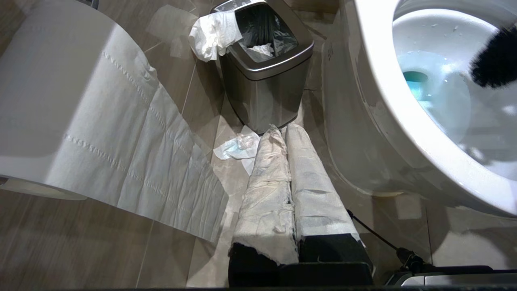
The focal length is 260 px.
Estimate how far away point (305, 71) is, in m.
0.605
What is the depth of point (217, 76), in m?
0.768
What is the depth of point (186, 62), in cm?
53.3
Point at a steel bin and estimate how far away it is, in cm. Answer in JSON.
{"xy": [266, 81], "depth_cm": 56.9}
